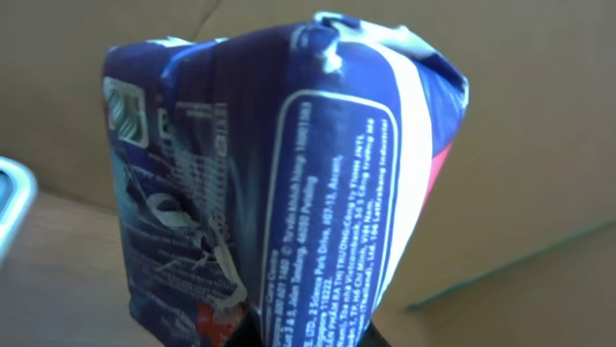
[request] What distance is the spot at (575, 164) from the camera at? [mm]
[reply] 415 millimetres or so.
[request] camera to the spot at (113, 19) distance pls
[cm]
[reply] I'd estimate 23.2 centimetres.
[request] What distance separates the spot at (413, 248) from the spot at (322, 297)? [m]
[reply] About 0.509 metres, straight-line.
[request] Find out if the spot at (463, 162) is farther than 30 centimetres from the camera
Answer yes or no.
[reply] yes
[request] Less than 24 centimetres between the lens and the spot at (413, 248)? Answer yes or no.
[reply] no
